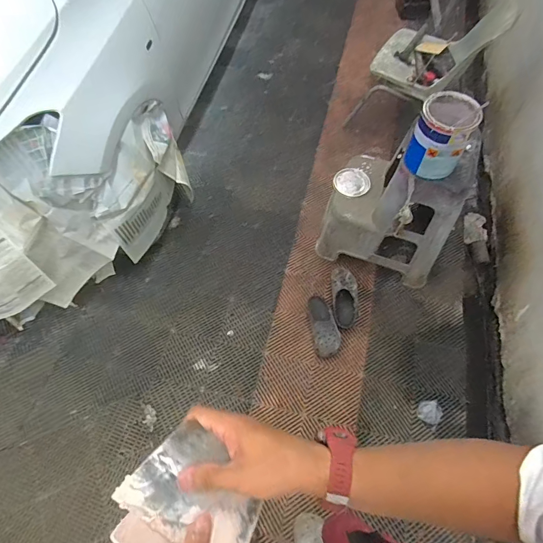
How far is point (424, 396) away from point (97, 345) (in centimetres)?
134.3

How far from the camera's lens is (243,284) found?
174.8 centimetres

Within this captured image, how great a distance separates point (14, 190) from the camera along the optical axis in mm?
1160

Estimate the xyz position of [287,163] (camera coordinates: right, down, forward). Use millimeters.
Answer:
(84, -569, 2016)

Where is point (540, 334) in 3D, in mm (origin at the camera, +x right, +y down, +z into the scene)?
(971, 227, 1377)

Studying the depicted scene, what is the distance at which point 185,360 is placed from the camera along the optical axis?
61.59 inches

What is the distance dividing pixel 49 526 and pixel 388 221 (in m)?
1.559

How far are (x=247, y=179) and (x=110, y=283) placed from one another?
84.8cm

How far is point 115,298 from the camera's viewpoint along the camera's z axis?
1701mm

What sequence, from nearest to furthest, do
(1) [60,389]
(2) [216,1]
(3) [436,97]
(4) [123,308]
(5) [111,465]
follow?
(3) [436,97] → (5) [111,465] → (1) [60,389] → (4) [123,308] → (2) [216,1]

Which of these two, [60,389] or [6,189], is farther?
[60,389]

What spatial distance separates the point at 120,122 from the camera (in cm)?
130.1

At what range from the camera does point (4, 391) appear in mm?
1468

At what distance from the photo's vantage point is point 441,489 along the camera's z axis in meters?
0.388

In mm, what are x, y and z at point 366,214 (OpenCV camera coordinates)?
(387, -231, 1554)

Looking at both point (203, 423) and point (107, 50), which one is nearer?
point (203, 423)

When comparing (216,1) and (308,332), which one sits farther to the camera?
(216,1)

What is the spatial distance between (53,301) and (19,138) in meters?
0.620

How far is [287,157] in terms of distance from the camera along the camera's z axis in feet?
6.647

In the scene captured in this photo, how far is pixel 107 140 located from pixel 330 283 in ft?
3.478

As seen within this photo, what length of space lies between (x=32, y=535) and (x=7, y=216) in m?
1.018

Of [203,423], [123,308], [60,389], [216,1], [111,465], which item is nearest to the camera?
[203,423]

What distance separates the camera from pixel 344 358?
5.103ft
